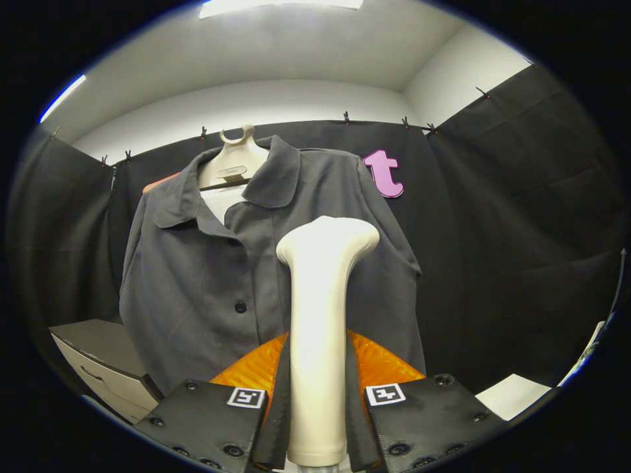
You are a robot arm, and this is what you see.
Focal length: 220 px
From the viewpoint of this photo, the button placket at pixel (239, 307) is 25 cm away.
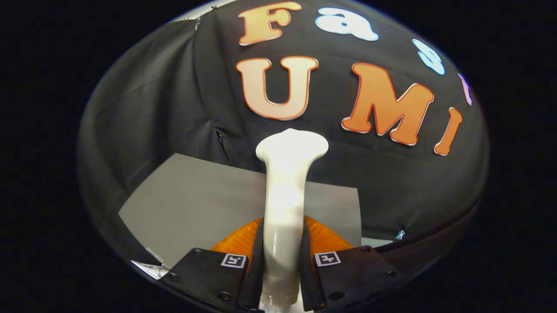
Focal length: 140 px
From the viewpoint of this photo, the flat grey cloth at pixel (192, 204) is 22 cm away.
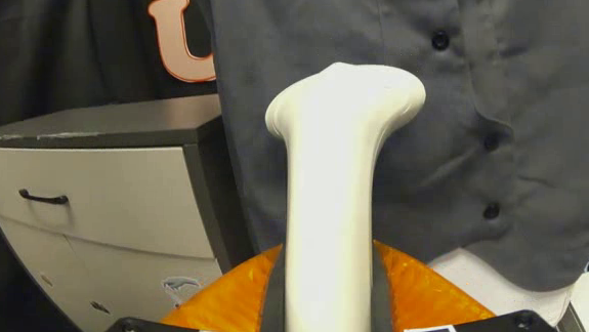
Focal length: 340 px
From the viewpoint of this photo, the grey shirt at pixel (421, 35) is 25 cm away.
